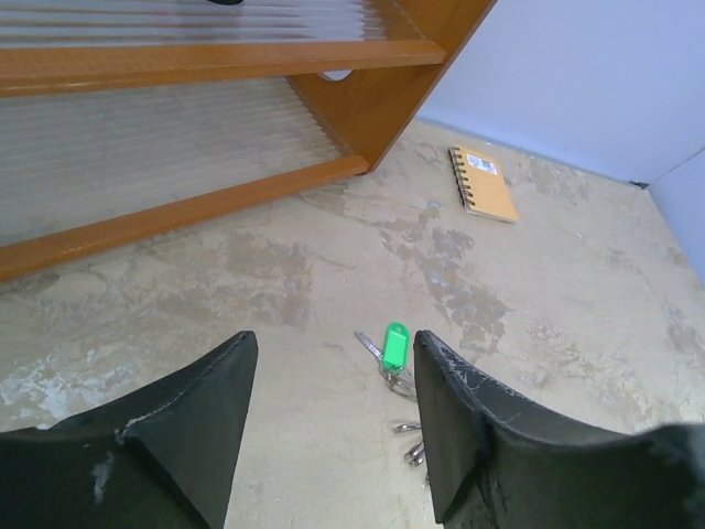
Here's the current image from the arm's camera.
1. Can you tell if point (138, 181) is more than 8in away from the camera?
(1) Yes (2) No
(1) Yes
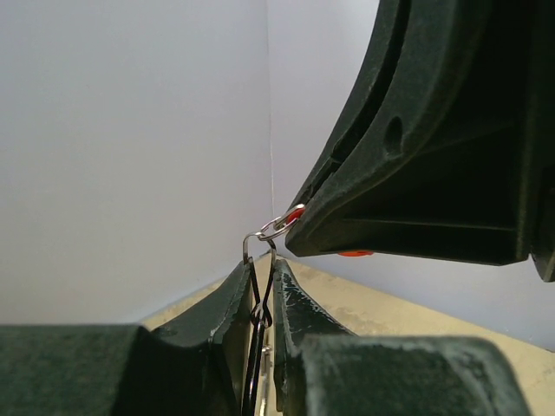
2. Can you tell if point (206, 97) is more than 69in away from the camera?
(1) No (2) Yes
(1) No
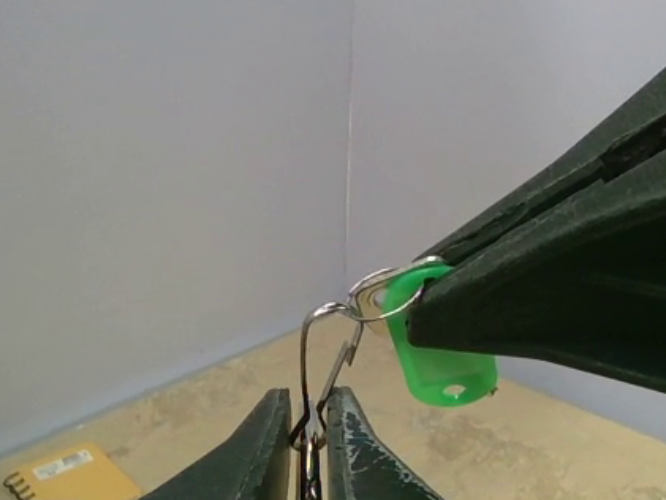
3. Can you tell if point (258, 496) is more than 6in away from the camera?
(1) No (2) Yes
(1) No
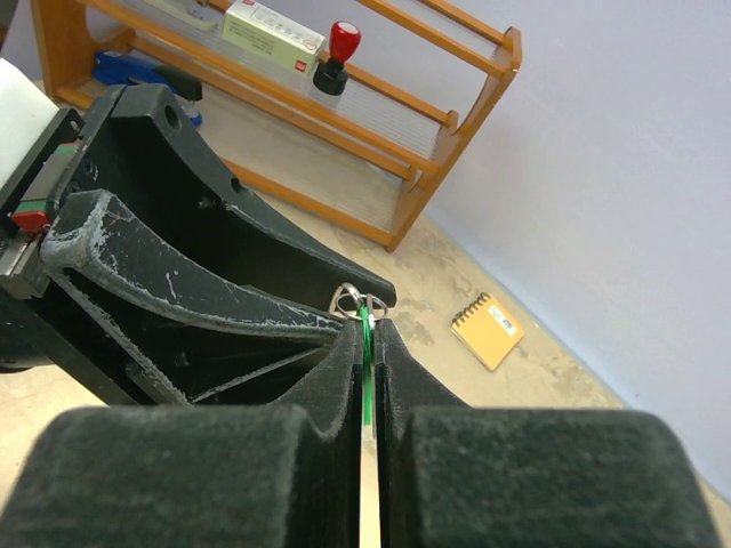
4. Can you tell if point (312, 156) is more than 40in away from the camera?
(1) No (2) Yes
(1) No
